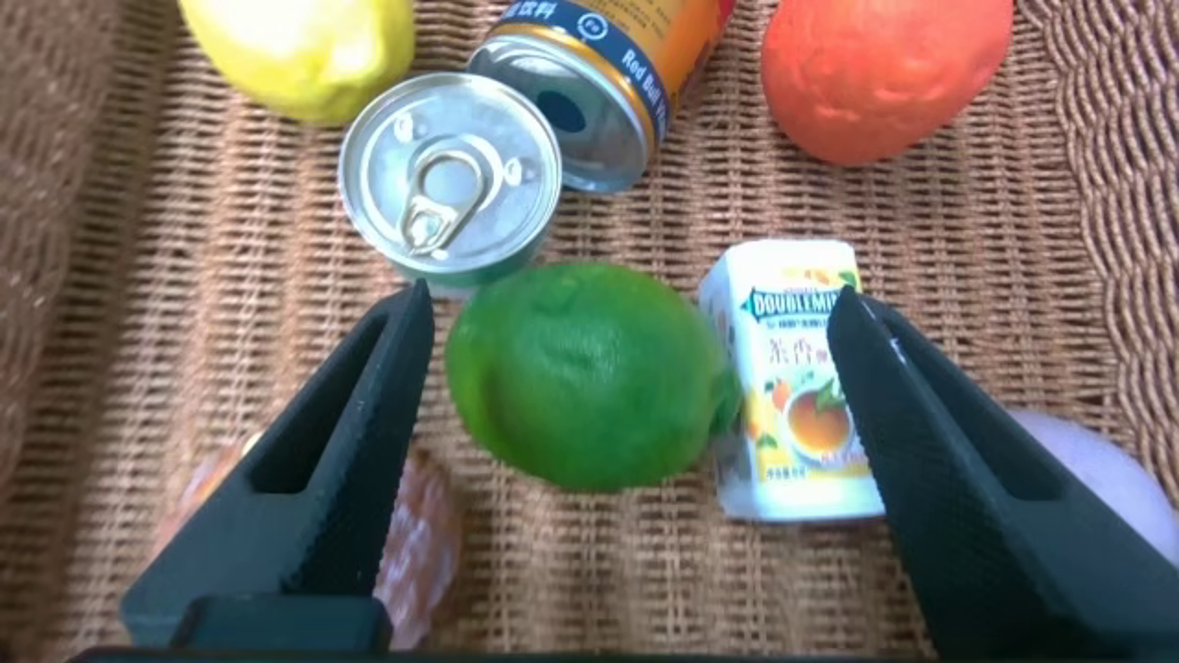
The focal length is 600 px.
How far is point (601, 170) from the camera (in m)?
0.204
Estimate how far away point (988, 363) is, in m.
0.228
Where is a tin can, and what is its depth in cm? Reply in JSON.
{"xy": [452, 175], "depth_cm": 18.1}
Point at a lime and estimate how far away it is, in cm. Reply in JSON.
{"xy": [588, 374], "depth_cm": 13.5}
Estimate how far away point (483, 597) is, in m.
0.187
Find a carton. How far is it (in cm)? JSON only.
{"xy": [794, 376], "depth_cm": 16.9}
